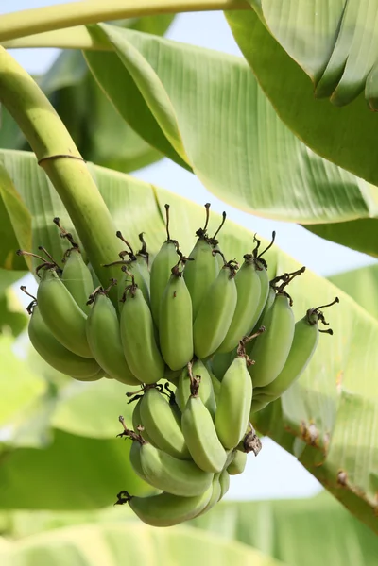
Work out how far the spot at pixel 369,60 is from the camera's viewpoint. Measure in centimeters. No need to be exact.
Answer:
That's 124 cm.
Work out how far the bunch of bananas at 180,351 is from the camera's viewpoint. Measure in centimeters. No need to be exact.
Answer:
That's 124 cm.
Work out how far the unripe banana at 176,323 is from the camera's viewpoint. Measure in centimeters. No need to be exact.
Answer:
That's 124 cm.
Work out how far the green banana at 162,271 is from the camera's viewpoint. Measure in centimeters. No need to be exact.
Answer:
That's 129 cm.
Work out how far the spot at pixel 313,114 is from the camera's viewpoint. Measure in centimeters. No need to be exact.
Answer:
That's 153 cm.
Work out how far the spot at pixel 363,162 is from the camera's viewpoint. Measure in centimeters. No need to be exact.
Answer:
That's 148 cm.
